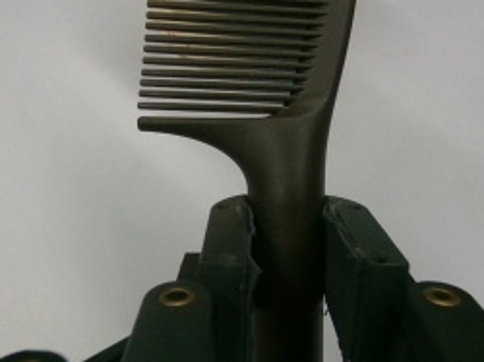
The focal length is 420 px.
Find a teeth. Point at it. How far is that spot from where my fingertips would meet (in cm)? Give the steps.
Where the fingertips would meet: at (284, 231), depth ≈ 11.2 cm
Teeth: at (235, 26), depth ≈ 10.0 cm
Ahead = object depth − fingertip depth = 10.0 − 11.2 = -1.2 cm
Right of the fingertips ≈ -1.3 cm
Down from the fingertips ≈ -5.0 cm
Distance = √(ahead² + right² + down²) = √((-1.2)² + (-1.3)² + (-5.0)²) = 5.3 cm
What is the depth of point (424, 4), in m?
0.289
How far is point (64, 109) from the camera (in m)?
0.239
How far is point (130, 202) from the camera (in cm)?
21.1
